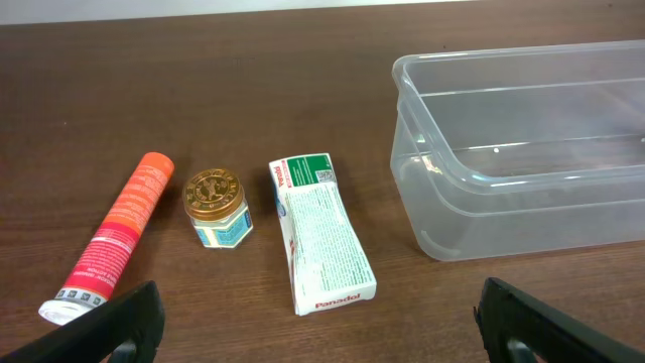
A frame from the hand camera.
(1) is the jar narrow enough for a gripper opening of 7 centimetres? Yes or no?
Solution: Yes
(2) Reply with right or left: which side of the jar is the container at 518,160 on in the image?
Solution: right
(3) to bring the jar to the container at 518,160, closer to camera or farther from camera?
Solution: farther
